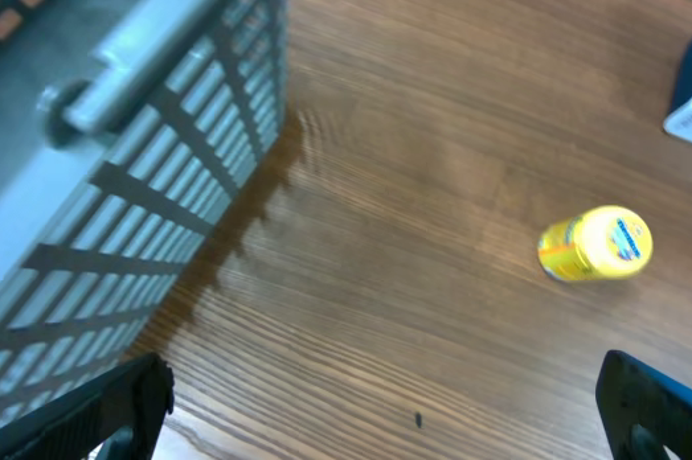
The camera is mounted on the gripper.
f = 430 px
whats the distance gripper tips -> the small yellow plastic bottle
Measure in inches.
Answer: The gap is 11.3 inches.
